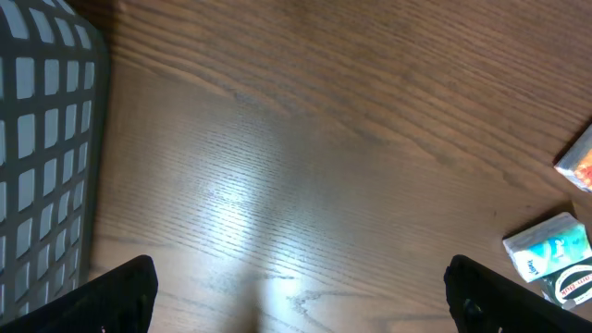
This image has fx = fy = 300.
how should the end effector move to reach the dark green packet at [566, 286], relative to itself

31.4 centimeters to the right, then 20.5 centimeters down, then 18.1 centimeters forward

